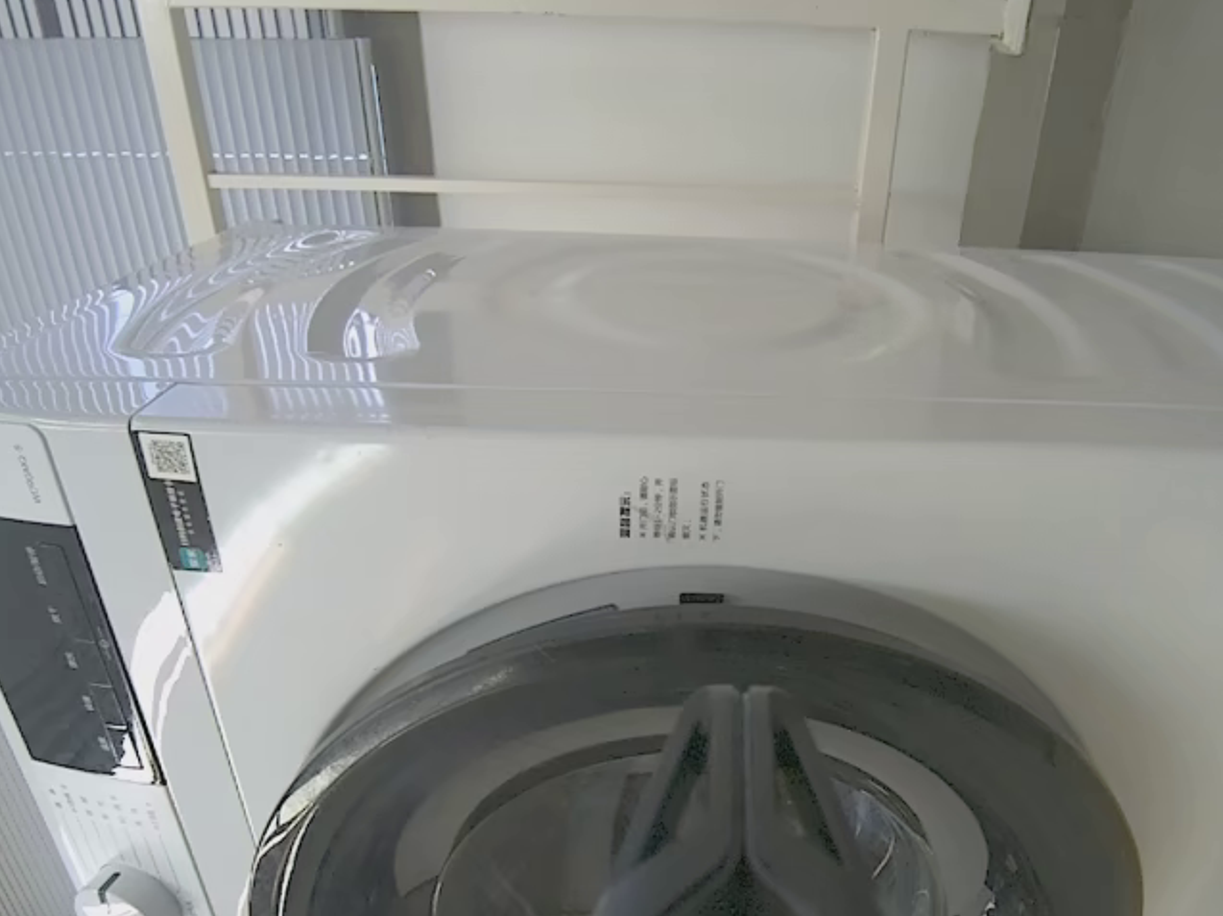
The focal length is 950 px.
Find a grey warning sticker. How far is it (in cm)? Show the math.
Location: (676, 507)
Edges: (619, 508), (726, 508)
Size in pixels = 726 - 619 = 107 px
Real size ≈ 4.6 cm
Distance from the camera = focal length · real size / size in pixels = 950 · 4.6 / 107 = 40.8 cm
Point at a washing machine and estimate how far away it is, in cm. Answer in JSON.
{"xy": [384, 498], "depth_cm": 39.7}
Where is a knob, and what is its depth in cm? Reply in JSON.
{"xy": [129, 911], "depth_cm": 51.1}
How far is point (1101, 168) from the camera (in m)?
1.018
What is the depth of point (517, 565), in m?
0.414
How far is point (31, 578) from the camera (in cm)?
42.3
